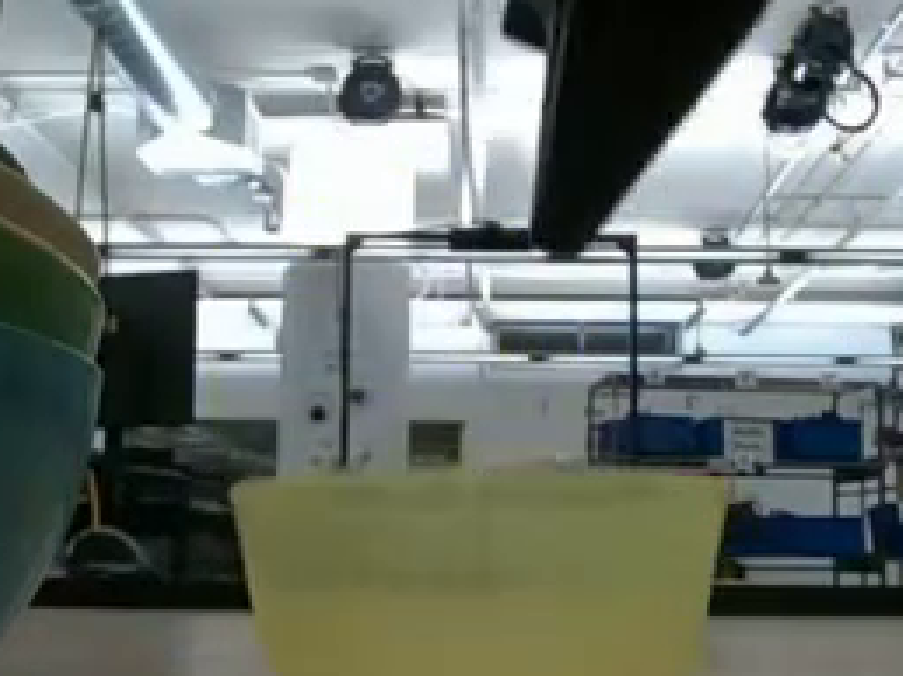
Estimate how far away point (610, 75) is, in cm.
22.0
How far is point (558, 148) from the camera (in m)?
0.222
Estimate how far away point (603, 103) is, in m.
0.221
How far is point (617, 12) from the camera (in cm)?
21.8
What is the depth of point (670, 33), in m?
0.219
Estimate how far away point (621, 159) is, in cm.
22.3
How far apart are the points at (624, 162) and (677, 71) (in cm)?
2.0
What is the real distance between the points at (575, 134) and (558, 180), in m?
0.009
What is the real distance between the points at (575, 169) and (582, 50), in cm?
2.2
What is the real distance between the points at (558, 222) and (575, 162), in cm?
2.1
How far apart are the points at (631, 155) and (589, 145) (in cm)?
0.8
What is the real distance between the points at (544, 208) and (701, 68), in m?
0.043
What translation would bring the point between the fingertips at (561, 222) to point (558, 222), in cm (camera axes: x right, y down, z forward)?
0.0, -0.1, 0.7
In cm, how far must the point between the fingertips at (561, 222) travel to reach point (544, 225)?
0.7
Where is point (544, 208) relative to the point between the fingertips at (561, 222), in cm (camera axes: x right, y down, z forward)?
-0.3, -0.4, 0.7
